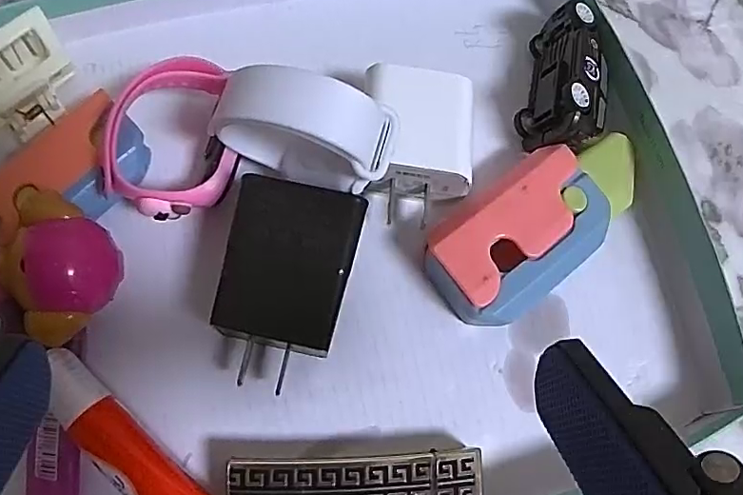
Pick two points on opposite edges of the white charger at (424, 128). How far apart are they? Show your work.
Actual size ≈ 4.8 cm
Edges: (416, 66), (434, 198)
Size in the image = sqrt((434 - 416)^2 + (198 - 66)^2) = 133 px
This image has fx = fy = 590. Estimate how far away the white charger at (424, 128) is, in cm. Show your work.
Depth = focal length * actual size / size in the image = 590 * 4.8 / 133 = 21.3 cm
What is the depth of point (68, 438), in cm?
17.0
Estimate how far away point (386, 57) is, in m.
0.245
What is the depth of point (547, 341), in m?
0.188
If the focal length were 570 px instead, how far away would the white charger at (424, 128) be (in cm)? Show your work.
Depth = focal length * actual size / size in the image = 570 * 4.8 / 133 = 20.6 cm
